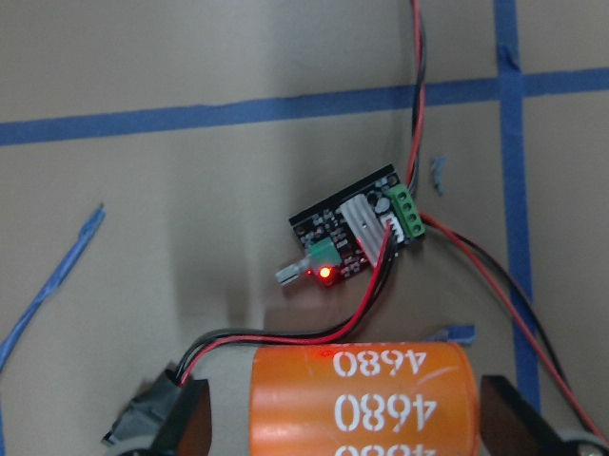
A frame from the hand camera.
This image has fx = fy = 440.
Query: Is the spot at <460, 335> at a shallower depth than the spot at <511, 399>? Return a boolean.
Result: False
Query: What's the distance from my viewpoint to the controller board seen at <357, 233>? Measure in cm. Reply in plain English.
Result: From the viewpoint of this photo, the controller board seen at <357, 233> is 18.3 centimeters away.
Query: Estimate the distance between the camera and the spot at <580, 180>. Measure in cm. Reply in plain English.
Result: Relative to the camera, the spot at <580, 180> sits at a depth of 19.4 centimeters.
Query: Where along the depth axis is the spot at <65, 222>, counting from the camera? Measure in cm. Reply in plain English.
Result: The camera sees the spot at <65, 222> at a depth of 19.4 centimeters.
Query: What's the range from the camera to the spot at <299, 93>? Measure in cm. Reply in plain English.
Result: By my estimate, the spot at <299, 93> is 19.3 centimeters from the camera.
Query: Estimate depth: the spot at <17, 291>. Measure in cm. Reply in plain English.
Result: Relative to the camera, the spot at <17, 291> sits at a depth of 19.5 centimeters.
Query: From the camera, how far is the spot at <151, 405>? Measure in cm. Reply in plain English.
Result: By my estimate, the spot at <151, 405> is 18.3 centimeters from the camera.
